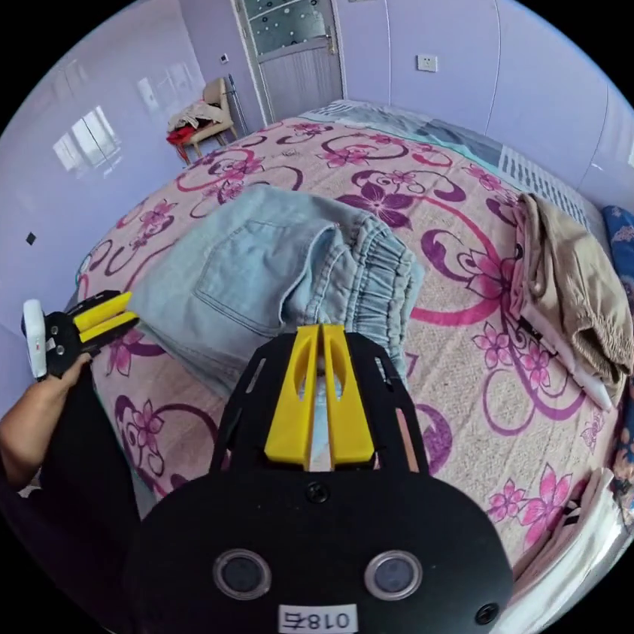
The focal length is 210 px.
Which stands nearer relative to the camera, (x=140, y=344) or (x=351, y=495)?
(x=351, y=495)

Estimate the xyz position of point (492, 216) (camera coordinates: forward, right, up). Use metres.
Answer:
(0.290, 0.324, 0.193)

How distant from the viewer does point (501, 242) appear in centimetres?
26.1

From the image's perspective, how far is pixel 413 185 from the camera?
33.8 centimetres

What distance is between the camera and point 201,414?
0.645 feet

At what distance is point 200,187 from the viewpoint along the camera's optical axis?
44.6 centimetres

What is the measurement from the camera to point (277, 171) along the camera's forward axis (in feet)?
1.387

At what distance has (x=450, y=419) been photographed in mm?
170

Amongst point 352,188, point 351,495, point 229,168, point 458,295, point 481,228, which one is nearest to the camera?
point 351,495

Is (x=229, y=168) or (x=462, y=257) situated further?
(x=229, y=168)

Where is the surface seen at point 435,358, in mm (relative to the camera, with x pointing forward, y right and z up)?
(202, 126, -43)

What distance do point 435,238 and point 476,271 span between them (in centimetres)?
7.8

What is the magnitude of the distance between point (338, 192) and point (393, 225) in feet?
0.438

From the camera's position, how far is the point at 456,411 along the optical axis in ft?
0.566

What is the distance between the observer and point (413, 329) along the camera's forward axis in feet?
0.726

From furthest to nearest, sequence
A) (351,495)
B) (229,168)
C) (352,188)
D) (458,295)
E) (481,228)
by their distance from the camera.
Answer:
(229,168), (352,188), (481,228), (458,295), (351,495)

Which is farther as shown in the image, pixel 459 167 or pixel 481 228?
pixel 459 167

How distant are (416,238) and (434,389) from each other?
0.682ft

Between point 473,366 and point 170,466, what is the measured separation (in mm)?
359

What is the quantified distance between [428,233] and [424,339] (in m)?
0.171

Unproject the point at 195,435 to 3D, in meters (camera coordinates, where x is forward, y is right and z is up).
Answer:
(0.186, -0.132, -0.125)

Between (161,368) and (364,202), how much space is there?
39.5cm

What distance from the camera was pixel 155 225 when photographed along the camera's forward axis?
15.57 inches
